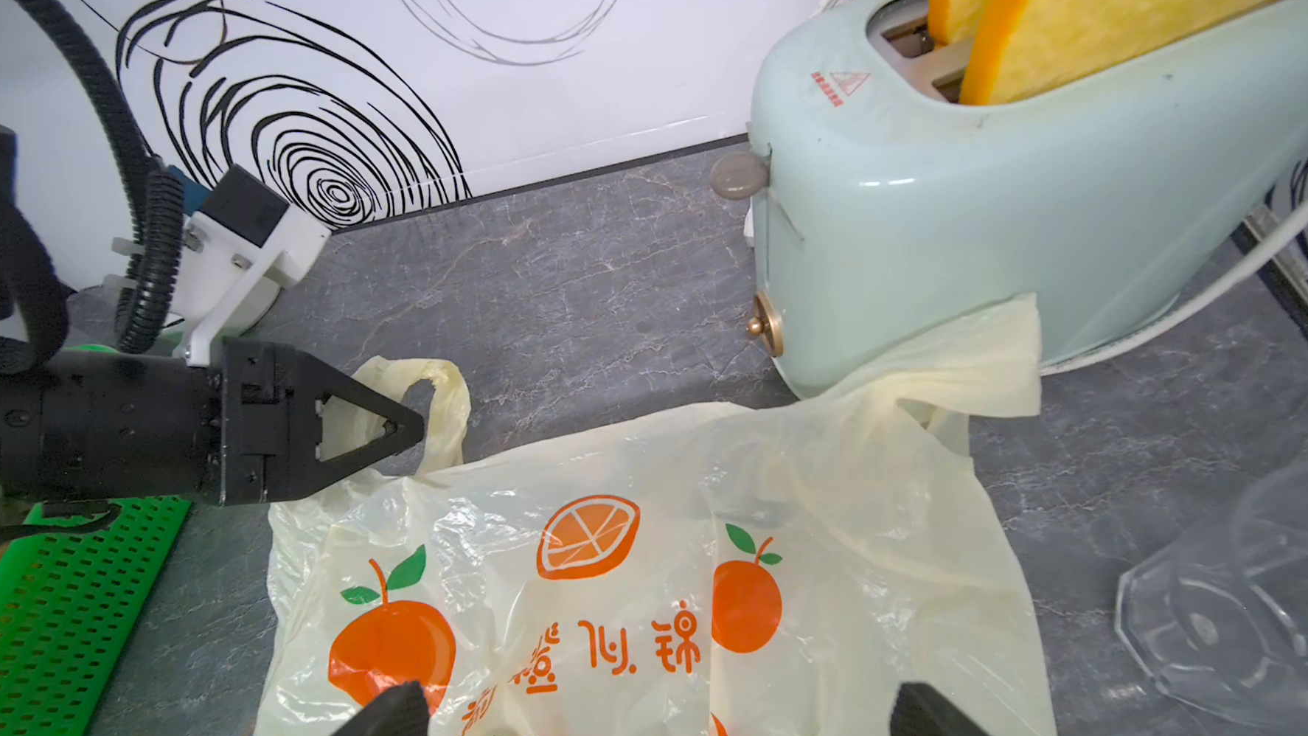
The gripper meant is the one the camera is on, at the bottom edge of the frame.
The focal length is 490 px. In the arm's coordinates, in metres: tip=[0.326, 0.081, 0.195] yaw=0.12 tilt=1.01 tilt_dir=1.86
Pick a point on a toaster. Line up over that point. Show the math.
Toaster: at (933, 207)
Where the gripper would land: (753, 722)
Offset right in the image: about 0.091 m
Offset up in the image: about 0.151 m
Image right, in the arm's axes = (cos(yaw), sin(yaw)) = (cos(0.12), sin(0.12)) = (0.993, 0.120)
Image up, in the arm's axes = (-sin(yaw), cos(yaw)) = (-0.120, 0.993)
Move = offset right * image right + offset up * image up = 0.091 * (0.993, 0.120) + 0.151 * (-0.120, 0.993) = (0.072, 0.161) m
Target = tip + move = (0.326, 0.081) + (0.072, 0.161) = (0.398, 0.242) m
Distance to move = sqrt(0.072^2 + 0.161^2) = 0.176 m
Lined up already (within 0.02 m)? 0.176 >= 0.02, so no
